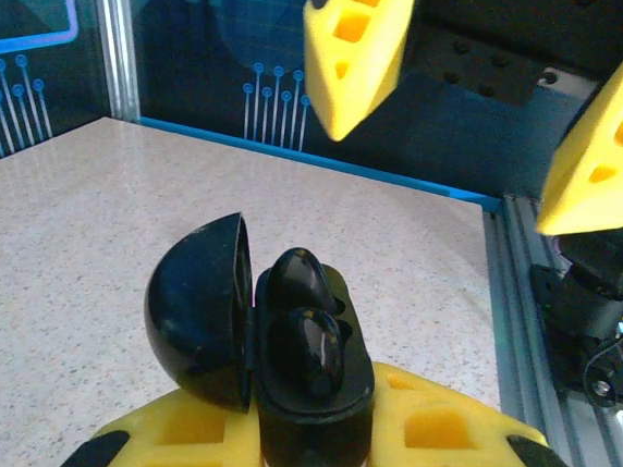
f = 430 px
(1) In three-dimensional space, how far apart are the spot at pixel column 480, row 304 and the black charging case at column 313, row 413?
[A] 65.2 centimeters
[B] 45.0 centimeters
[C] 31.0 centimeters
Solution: B
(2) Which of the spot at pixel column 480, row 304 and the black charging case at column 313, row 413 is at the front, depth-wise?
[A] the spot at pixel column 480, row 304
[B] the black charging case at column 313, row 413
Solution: B
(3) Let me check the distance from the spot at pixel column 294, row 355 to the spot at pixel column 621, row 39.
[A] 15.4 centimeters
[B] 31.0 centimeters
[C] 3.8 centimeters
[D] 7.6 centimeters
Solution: A
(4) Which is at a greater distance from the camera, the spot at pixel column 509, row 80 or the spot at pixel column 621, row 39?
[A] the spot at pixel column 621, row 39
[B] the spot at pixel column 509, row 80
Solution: B
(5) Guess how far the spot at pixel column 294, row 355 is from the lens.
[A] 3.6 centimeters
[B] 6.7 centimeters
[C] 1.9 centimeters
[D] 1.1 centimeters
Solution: B
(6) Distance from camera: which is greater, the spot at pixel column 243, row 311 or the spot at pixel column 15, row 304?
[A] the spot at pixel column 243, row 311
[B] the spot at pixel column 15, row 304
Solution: B
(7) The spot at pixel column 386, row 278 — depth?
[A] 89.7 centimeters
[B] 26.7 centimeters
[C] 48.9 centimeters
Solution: C
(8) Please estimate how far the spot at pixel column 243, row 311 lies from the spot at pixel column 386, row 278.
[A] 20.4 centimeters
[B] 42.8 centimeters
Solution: B
